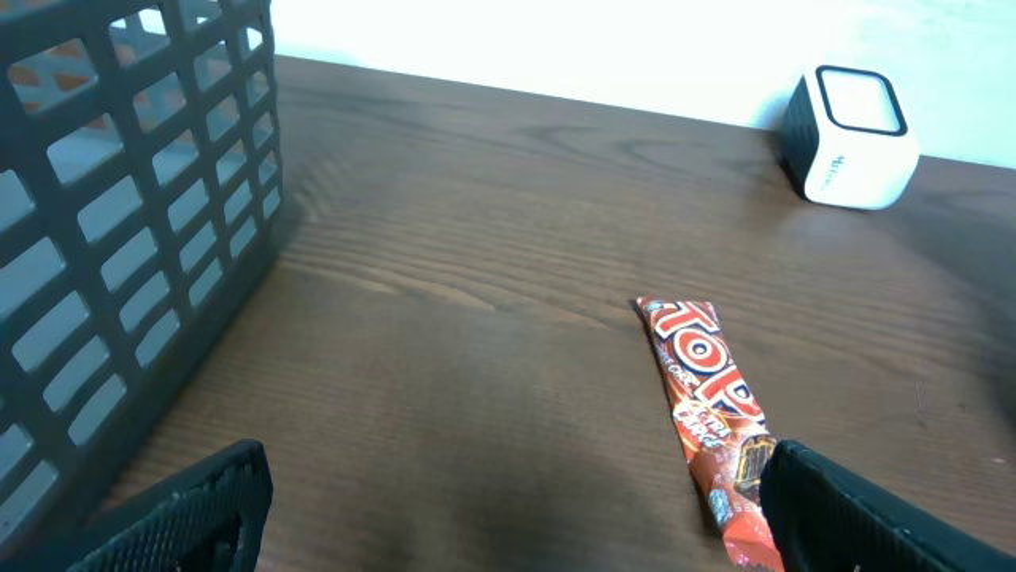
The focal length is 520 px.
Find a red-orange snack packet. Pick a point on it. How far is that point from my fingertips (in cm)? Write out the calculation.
Where the fingertips would meet: pixel (505, 469), depth ~ 9.5 cm
Red-orange snack packet: pixel (727, 444), depth ~ 24.5 cm
Forward = object depth - fingertip depth = 24.5 - 9.5 = 15.0 cm
Right of the fingertips ~ 10.5 cm
Down from the fingertips ~ 4.1 cm
Total distance = sqrt(forward**2 + right**2 + down**2) = sqrt(15.0**2 + 10.5**2 + 4.1**2) = 18.8 cm
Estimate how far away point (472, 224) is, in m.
0.385
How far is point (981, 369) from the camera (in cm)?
33.2
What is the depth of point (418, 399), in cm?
26.8
